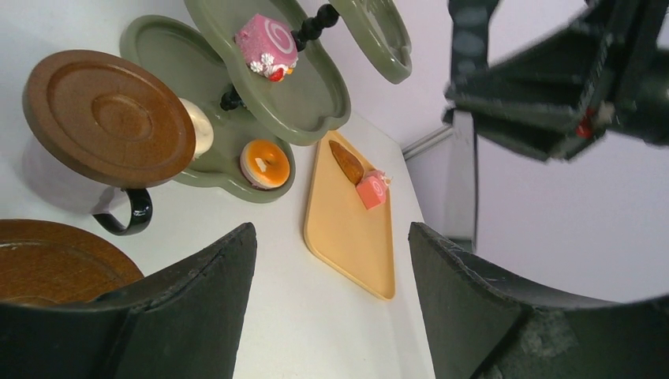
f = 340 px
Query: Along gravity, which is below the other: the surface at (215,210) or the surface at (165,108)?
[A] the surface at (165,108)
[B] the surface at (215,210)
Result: B
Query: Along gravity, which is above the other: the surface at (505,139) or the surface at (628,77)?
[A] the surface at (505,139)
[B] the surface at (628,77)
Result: B
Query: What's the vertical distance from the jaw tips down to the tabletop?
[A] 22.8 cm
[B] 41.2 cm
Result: A
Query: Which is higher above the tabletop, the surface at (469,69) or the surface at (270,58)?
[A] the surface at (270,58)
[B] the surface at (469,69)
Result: B
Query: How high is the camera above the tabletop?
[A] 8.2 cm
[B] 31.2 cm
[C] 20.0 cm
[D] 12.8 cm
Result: B
